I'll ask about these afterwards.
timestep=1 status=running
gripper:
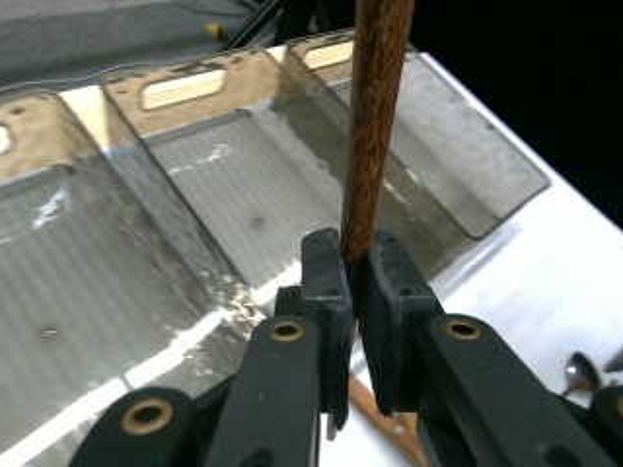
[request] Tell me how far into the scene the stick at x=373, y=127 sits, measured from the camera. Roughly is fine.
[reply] 7 cm
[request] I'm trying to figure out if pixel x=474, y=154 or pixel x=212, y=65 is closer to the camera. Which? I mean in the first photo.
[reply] pixel x=212, y=65
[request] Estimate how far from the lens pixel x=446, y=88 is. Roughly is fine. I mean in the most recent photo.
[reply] 47 cm
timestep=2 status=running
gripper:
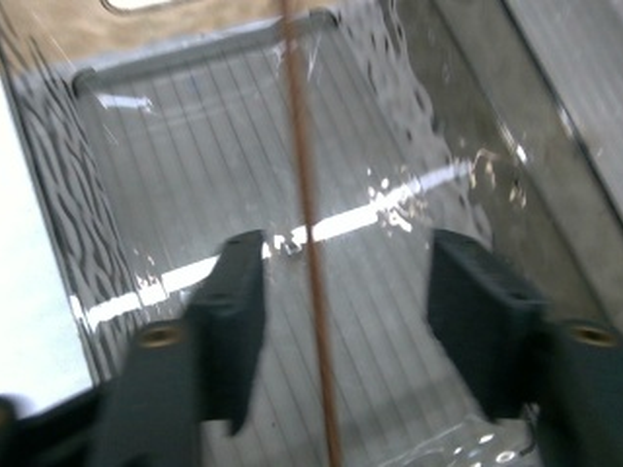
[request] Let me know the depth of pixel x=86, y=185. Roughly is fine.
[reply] 17 cm
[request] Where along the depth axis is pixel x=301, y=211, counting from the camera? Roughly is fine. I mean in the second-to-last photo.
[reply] 40 cm
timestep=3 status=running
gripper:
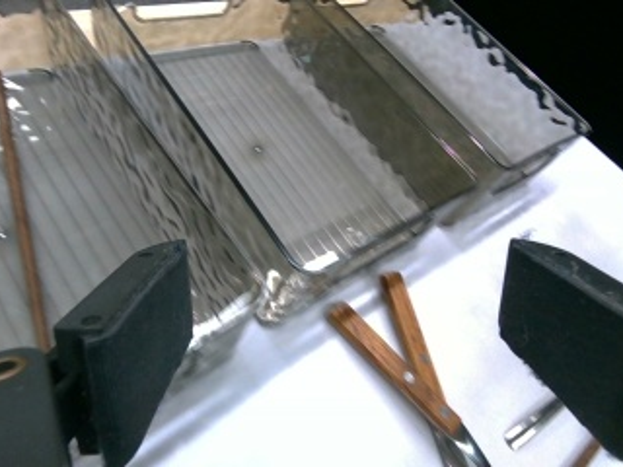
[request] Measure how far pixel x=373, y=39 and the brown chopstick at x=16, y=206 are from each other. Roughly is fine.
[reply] 27 cm
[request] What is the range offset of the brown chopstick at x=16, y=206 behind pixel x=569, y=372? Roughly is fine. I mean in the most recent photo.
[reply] 17 cm
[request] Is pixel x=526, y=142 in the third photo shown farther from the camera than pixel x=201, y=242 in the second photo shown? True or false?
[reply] true
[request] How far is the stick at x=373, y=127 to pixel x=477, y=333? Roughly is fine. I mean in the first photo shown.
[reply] 4 cm
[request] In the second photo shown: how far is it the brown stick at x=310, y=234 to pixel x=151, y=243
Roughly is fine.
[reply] 8 cm
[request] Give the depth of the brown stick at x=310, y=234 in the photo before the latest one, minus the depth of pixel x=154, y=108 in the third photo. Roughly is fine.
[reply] -4 cm
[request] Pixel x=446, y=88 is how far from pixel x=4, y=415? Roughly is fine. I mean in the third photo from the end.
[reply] 48 cm
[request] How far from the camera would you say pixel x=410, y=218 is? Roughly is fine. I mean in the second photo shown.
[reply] 22 cm
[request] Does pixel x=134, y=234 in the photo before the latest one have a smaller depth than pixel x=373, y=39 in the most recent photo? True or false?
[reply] true
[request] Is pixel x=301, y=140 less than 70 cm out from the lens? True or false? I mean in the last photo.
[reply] true
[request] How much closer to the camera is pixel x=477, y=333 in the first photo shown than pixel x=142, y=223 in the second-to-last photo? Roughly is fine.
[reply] 14 cm
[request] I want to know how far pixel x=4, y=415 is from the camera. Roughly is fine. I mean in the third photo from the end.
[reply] 25 cm
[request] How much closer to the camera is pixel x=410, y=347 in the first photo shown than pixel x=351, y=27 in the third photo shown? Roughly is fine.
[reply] 27 cm
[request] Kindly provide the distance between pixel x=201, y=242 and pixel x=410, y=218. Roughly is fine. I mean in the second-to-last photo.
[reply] 11 cm
